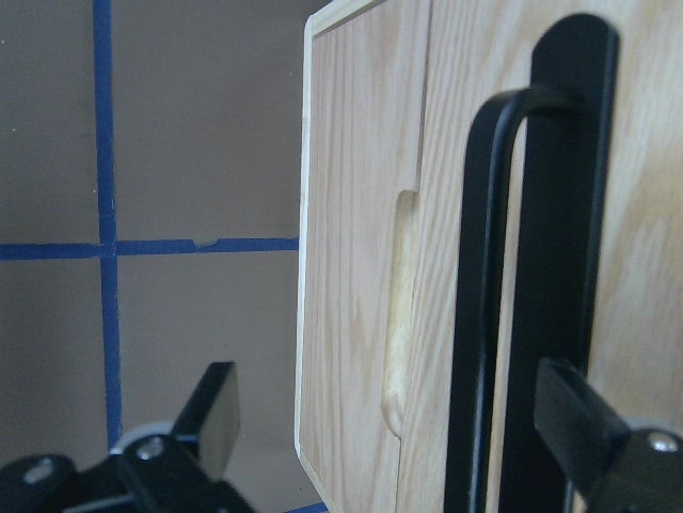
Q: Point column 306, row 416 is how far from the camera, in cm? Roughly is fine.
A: Around 38 centimeters.
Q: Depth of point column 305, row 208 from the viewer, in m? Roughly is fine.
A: It's about 0.36 meters away.
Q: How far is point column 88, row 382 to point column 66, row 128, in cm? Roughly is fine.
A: Roughly 17 centimeters.
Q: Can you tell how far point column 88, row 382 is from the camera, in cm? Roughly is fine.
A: Roughly 34 centimeters from the viewpoint.
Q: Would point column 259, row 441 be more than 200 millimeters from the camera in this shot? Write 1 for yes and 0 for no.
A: 1
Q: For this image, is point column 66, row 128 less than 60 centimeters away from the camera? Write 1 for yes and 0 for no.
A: 1
